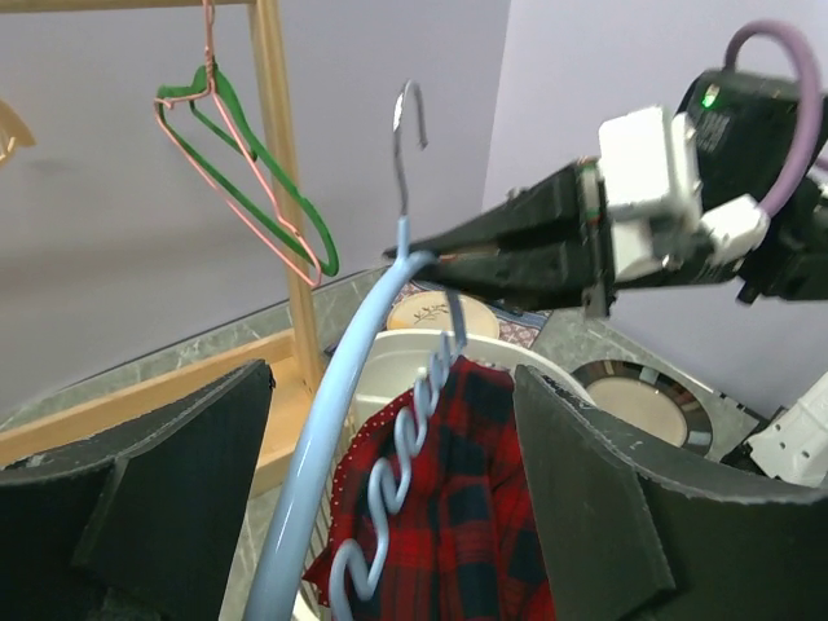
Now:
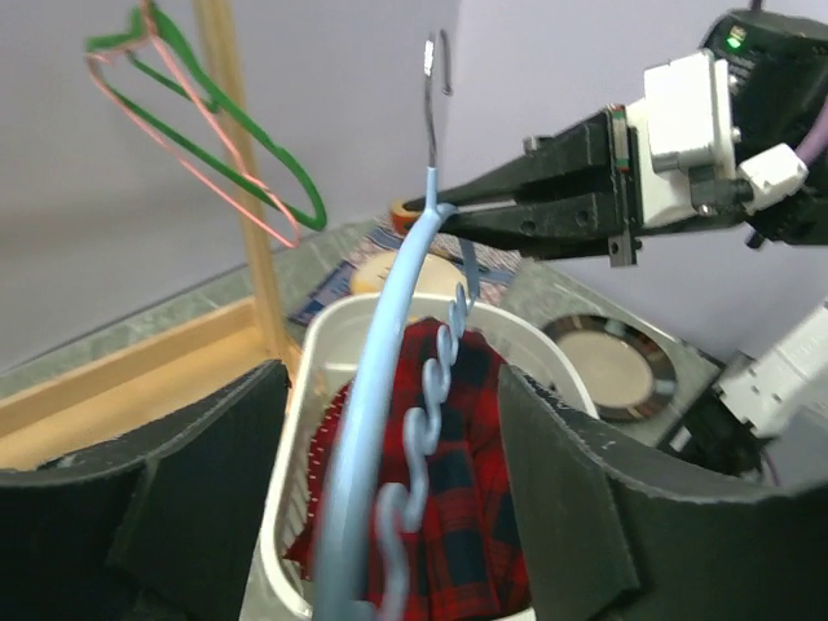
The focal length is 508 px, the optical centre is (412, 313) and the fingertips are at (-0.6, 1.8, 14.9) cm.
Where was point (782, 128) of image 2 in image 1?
[764, 182]
